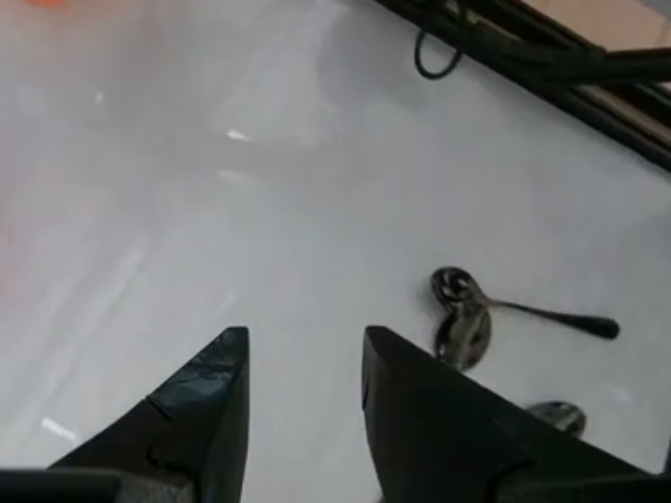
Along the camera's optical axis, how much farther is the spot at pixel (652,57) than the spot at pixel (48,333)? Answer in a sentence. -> Along the optical axis, the spot at pixel (652,57) lies beyond the spot at pixel (48,333) by 12.8 centimetres.
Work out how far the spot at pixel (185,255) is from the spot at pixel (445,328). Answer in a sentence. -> The segment joining the spot at pixel (185,255) and the spot at pixel (445,328) has a length of 20.3 centimetres.
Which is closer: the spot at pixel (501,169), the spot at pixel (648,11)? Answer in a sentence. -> Comparing the spot at pixel (501,169) with the spot at pixel (648,11), the nearer to the camera is the spot at pixel (501,169).
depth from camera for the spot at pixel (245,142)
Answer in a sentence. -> The scene depth at the spot at pixel (245,142) is 45.6 centimetres.
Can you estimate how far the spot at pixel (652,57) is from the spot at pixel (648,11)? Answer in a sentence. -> Going straight from the spot at pixel (648,11) to the spot at pixel (652,57) covers 19.1 centimetres.
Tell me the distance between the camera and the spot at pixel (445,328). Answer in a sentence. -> Judging by eye, the spot at pixel (445,328) is 44.8 centimetres from the camera.
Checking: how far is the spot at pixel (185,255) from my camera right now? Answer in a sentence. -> Judging by eye, the spot at pixel (185,255) is 41.4 centimetres from the camera.
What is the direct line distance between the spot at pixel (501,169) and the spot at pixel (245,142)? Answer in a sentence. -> The Euclidean distance from the spot at pixel (501,169) to the spot at pixel (245,142) measures 22.6 centimetres.
